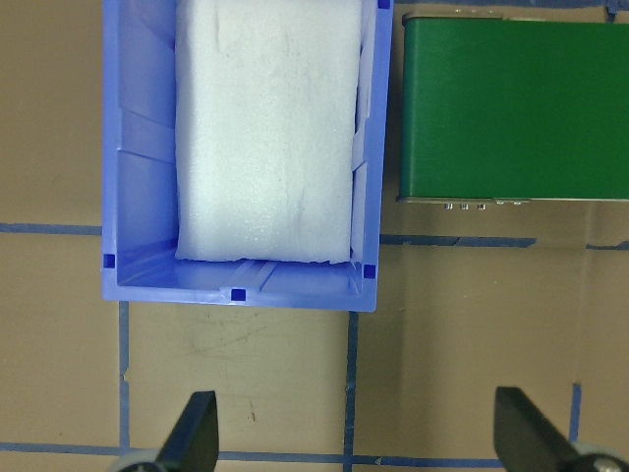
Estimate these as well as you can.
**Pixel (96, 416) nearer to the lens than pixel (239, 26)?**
nope

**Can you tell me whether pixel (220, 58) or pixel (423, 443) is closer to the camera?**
pixel (220, 58)

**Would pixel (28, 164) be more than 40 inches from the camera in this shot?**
nope

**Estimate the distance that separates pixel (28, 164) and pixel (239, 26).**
about 10.2 inches

